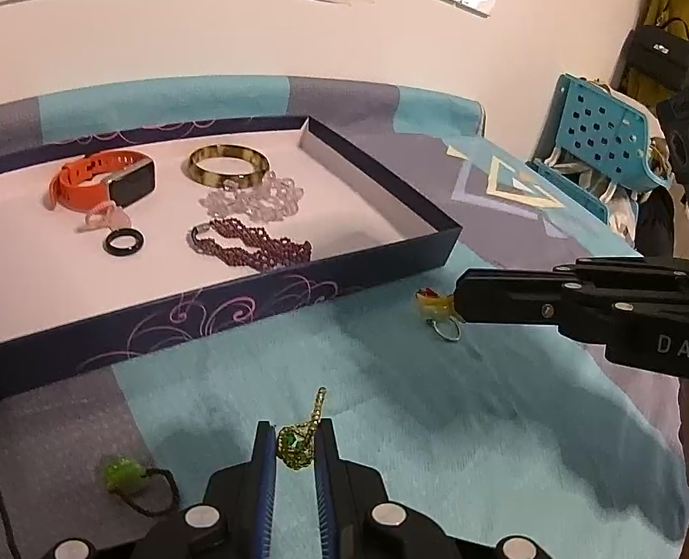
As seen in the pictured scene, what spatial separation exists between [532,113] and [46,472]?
947 millimetres

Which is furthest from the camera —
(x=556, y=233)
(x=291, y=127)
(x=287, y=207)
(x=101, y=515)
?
(x=556, y=233)

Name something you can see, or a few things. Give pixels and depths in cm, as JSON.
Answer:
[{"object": "green stone", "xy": [297, 440], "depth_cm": 12.0}]

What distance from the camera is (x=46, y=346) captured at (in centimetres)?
12.9

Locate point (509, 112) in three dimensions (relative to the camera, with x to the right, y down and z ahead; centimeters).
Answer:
(32.0, -32.3, 73.2)

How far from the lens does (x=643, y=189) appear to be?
0.757 meters

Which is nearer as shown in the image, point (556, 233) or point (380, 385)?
point (380, 385)

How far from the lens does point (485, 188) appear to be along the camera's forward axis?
41.8 centimetres

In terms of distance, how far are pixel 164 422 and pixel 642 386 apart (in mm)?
304

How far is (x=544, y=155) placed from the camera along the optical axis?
89.0 centimetres

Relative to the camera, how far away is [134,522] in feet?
0.371

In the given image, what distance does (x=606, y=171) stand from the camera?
76.4 centimetres

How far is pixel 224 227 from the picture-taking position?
0.810 feet

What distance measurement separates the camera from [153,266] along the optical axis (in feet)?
0.687

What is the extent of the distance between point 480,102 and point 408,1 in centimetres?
25.8

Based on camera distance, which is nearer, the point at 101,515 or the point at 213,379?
the point at 101,515

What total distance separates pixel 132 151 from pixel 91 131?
9.2cm

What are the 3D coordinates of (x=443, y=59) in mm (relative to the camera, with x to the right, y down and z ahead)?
(152, -322, 553)
